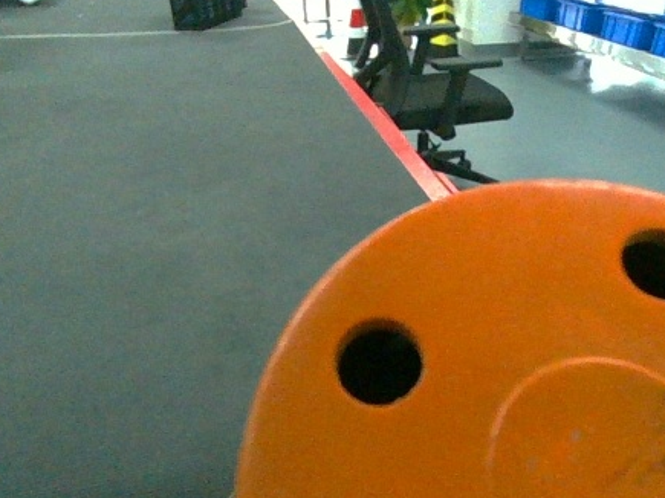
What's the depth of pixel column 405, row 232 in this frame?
2.9 in
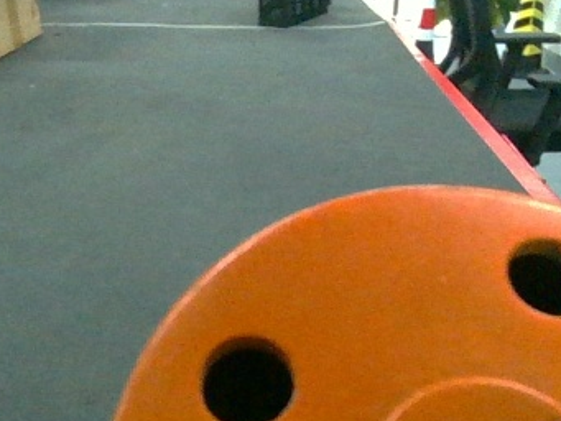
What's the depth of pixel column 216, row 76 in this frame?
44.5 in
